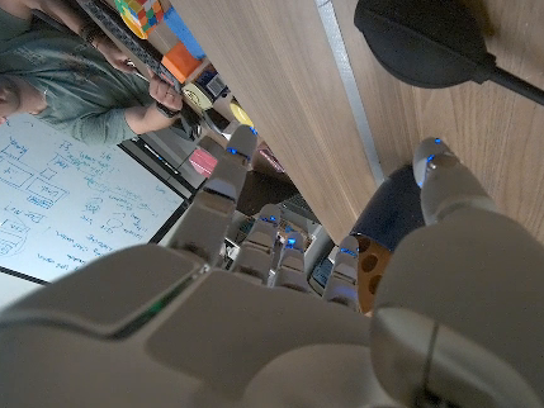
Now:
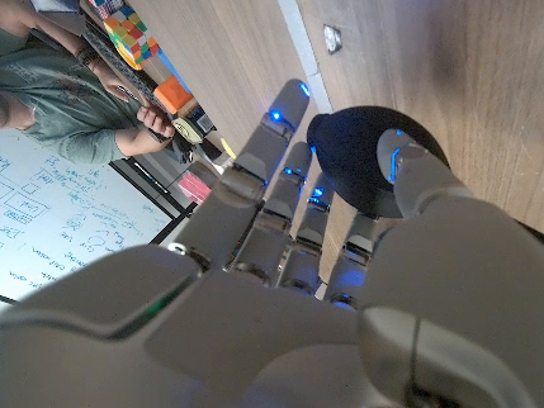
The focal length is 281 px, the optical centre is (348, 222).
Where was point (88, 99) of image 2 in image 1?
[95, 79]
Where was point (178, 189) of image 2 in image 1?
[188, 168]
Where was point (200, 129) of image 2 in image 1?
[210, 94]
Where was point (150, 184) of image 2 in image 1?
[160, 165]
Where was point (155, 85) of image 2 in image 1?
[160, 55]
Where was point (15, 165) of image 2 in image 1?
[32, 151]
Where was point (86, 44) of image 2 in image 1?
[89, 21]
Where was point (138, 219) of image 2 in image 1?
[152, 201]
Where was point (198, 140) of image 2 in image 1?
[209, 105]
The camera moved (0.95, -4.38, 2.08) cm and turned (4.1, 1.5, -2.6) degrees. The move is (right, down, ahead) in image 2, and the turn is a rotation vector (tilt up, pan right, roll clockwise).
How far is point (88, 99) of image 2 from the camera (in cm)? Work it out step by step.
Match in image 1: (95, 79)
Lens distortion: small, but non-square pixels can throw off triangulation
Depth by eye ≈ 108.7 cm
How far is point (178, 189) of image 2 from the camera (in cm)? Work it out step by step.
Match in image 1: (188, 168)
Lens distortion: small
With the camera's turn undone = (188, 168) rotated by (-4.1, -1.5, 2.6) degrees = (182, 181)
Disparity in y = 181 − 189 = -8 px, too small to triangulate
Depth by eye ≈ 180.8 cm
